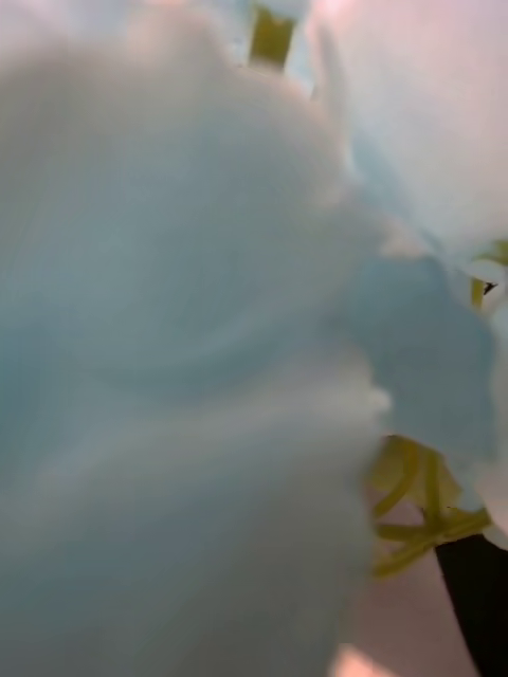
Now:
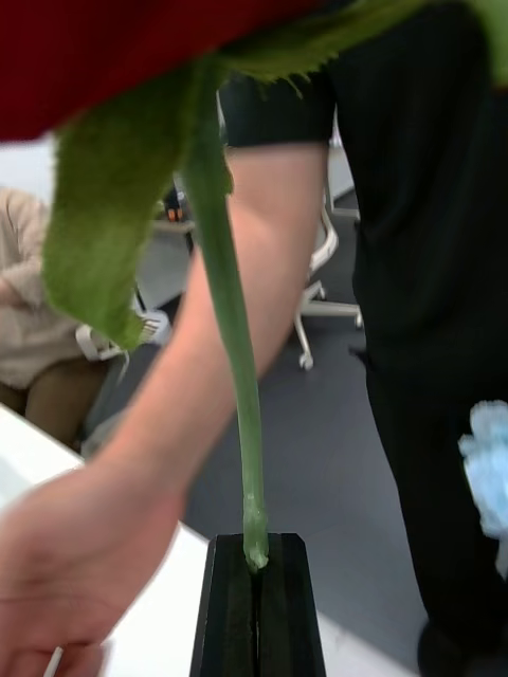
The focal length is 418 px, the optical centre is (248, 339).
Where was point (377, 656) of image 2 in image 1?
out of view
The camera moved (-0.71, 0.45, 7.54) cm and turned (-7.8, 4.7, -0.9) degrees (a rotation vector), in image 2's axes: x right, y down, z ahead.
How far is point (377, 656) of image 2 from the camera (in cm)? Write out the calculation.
In image 1: out of view, so can't triangulate
Depth by eye ≈ 41.1 cm
